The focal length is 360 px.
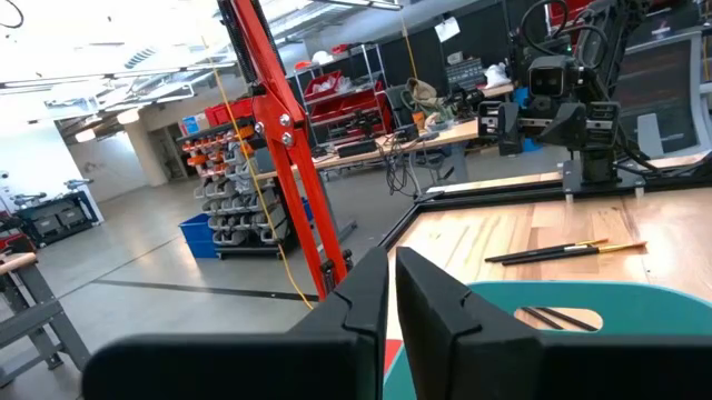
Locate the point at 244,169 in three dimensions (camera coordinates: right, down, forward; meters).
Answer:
(-0.919, -0.269, 2.882)

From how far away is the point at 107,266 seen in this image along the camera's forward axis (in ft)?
13.539

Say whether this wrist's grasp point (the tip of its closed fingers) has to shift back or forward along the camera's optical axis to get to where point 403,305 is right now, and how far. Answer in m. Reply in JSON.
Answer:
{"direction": "back", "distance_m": 0.018}

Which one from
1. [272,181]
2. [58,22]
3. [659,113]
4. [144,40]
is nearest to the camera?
[659,113]

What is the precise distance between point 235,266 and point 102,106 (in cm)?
404.5

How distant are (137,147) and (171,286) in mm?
3582

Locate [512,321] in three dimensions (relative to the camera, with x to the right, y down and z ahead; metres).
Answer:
(0.027, 0.021, 0.062)

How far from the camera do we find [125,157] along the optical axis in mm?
5685

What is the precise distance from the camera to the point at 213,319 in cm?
240.1

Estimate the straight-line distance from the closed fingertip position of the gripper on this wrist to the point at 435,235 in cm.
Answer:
62.1

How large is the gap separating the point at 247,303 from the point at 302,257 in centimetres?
68.4

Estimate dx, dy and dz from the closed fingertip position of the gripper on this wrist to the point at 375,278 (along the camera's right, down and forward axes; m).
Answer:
(-0.006, -0.002, -0.027)

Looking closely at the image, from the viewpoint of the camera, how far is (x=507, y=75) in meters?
4.165

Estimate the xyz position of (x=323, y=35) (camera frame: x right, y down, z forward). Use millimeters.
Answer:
(-533, -2504, 5338)

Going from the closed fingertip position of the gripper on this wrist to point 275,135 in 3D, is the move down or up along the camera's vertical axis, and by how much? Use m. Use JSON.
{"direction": "up", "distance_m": 0.072}

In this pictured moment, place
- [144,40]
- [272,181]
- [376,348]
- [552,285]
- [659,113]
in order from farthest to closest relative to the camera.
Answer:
[144,40], [272,181], [659,113], [552,285], [376,348]

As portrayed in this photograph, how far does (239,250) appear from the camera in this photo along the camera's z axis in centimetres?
330.4

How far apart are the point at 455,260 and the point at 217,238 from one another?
10.671ft

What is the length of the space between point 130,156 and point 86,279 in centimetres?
251.8

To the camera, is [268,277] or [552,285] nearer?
[552,285]

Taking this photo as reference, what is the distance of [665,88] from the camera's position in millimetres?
1861

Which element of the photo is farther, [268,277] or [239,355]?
[268,277]

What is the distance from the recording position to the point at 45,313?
1916 millimetres

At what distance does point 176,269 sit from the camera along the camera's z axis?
3559mm

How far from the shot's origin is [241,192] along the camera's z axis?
9.962 ft

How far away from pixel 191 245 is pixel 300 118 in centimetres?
382.5

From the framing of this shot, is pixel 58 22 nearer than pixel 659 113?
No
